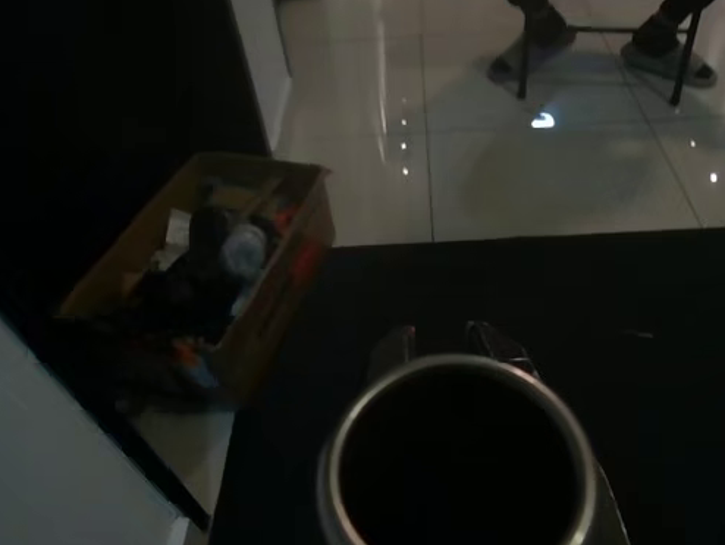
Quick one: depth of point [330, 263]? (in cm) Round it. 92
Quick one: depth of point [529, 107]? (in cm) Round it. 115
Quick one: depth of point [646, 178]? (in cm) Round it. 100
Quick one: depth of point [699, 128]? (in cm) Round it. 106
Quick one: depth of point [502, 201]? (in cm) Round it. 100
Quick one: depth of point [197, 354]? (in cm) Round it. 68
